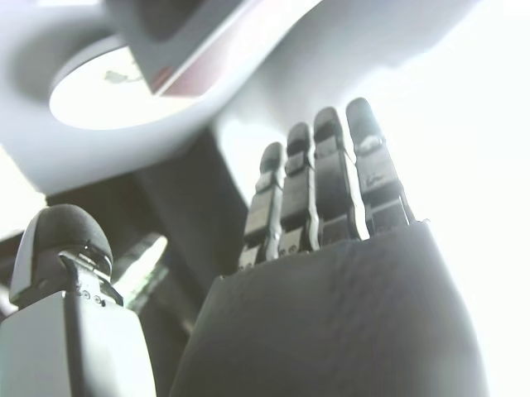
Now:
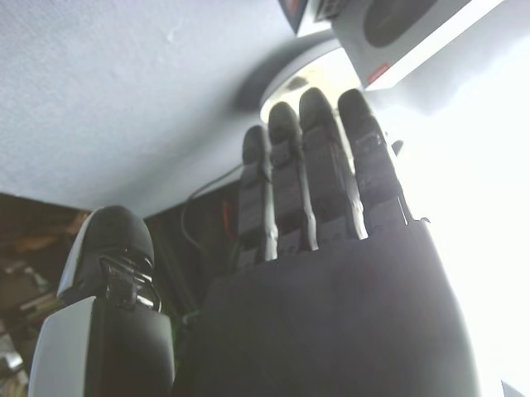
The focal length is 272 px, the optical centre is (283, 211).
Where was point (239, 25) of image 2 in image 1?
out of view
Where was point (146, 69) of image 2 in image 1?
out of view
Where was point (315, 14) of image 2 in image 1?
out of view
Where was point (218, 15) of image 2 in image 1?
out of view
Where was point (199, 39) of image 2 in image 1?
out of view
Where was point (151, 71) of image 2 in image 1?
out of view
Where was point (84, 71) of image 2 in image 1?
out of view
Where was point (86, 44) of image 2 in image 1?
out of view
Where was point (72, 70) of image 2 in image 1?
out of view
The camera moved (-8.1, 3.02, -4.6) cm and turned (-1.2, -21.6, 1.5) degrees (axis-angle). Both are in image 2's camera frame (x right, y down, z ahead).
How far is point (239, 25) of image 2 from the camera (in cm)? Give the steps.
Same point in image 1: out of view, so can't triangulate
Estimated depth ≈ 23.9 cm
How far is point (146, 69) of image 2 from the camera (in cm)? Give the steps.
Same point in image 1: out of view, so can't triangulate
Estimated depth ≈ 23.9 cm
